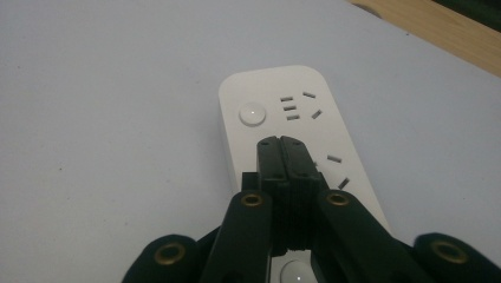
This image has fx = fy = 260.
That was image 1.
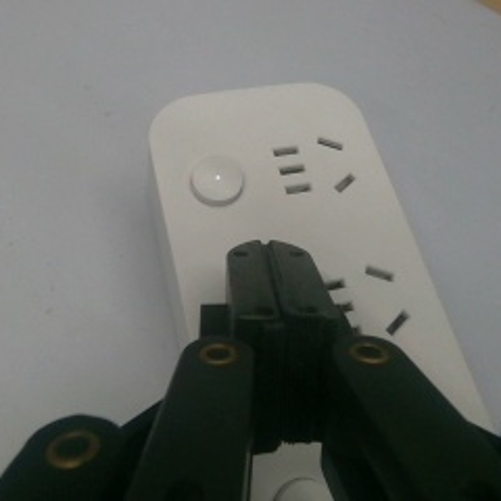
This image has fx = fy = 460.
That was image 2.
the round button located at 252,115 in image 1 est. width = 1.4 cm
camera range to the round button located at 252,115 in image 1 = 14.1 cm
